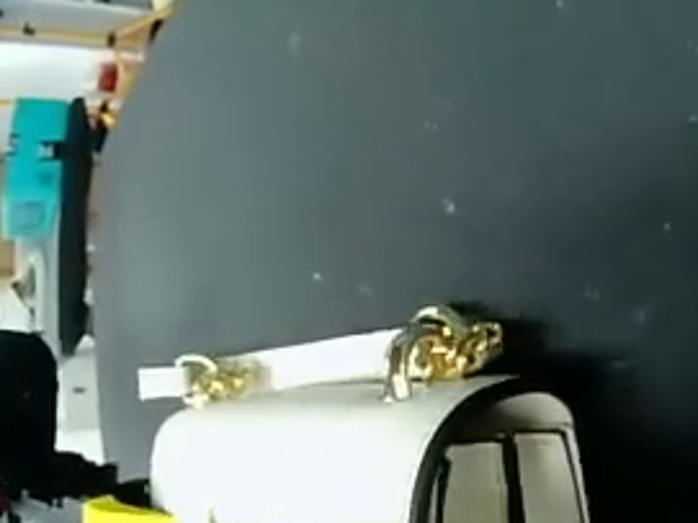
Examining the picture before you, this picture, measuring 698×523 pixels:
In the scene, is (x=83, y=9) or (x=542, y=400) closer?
(x=542, y=400)

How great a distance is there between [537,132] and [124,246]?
501mm

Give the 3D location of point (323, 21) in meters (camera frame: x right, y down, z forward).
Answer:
(-0.013, -0.115, 0.243)

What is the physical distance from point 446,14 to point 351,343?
0.12 meters

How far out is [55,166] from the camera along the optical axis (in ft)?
4.21

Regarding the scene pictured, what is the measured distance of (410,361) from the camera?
133 mm

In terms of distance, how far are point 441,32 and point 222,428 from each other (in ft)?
0.52

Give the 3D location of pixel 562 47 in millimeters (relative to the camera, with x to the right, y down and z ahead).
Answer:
(58, -62, 137)

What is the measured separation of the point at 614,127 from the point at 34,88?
3787mm

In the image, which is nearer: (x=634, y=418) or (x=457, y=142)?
(x=634, y=418)

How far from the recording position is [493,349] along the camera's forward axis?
0.454 ft

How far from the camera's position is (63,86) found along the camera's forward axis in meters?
3.12

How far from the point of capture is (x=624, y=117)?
0.12 meters

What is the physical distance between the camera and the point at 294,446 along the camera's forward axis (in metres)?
0.14

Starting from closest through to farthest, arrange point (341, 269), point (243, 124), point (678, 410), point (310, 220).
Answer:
1. point (678, 410)
2. point (341, 269)
3. point (310, 220)
4. point (243, 124)

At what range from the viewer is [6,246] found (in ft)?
8.99

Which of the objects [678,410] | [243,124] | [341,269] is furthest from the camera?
[243,124]

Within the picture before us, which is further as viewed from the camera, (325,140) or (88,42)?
(88,42)

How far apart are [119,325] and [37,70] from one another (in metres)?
3.24

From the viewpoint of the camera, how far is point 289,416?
15.1 centimetres

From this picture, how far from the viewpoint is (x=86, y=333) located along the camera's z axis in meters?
1.26

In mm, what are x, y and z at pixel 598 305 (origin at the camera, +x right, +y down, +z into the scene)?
(61, 9, 124)

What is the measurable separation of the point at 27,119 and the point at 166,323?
1.20 m
